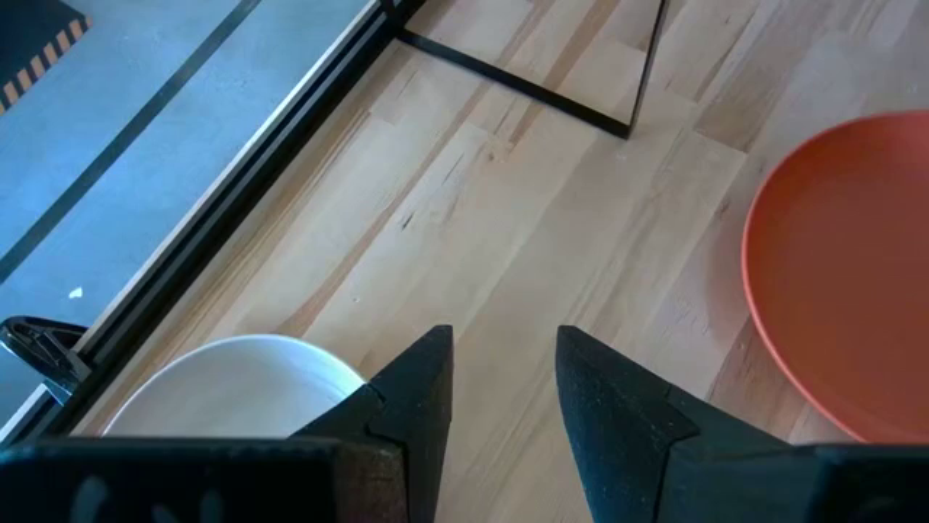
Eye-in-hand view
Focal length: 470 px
(1) Teleop check — nudging the hand 40 centimetres forward, would it still be short of the orange plate at (x=836, y=227)?
1: Yes
2: No
Solution: 2: No
(2) Give the distance from the end effector fingertips to the round white plate at (x=256, y=384).
1: 14.5 centimetres
2: 24.9 centimetres
Solution: 2: 24.9 centimetres
(3) Is the orange plate at (x=836, y=227) leftward or rightward of the gripper?
1: left
2: right
Solution: 2: right
